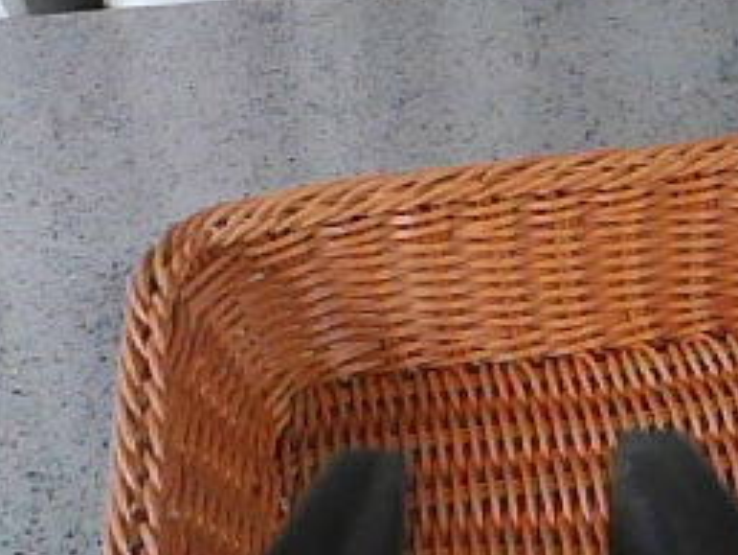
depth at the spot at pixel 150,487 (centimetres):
38
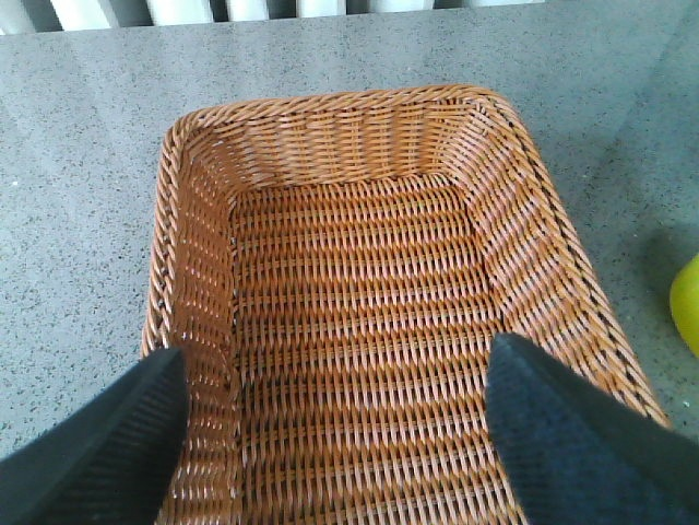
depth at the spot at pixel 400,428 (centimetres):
30
